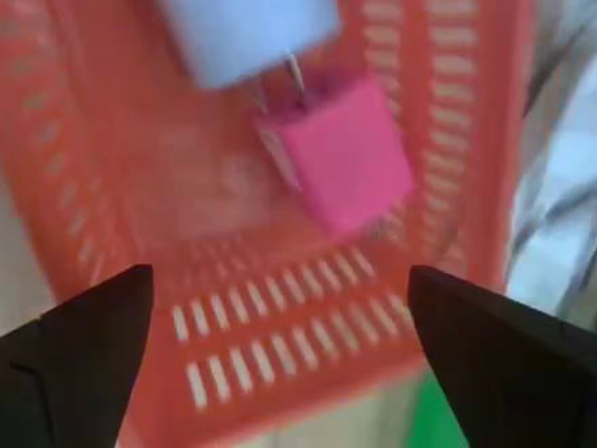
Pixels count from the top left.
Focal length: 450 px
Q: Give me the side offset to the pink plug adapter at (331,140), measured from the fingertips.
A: right by 1.4cm
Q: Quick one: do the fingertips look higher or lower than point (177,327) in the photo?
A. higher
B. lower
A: A.
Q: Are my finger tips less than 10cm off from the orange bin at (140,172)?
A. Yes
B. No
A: A.
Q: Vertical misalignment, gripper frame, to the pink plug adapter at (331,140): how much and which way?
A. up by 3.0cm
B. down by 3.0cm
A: A.
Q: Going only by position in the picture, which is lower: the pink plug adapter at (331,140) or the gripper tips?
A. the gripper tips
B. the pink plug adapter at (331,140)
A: A.
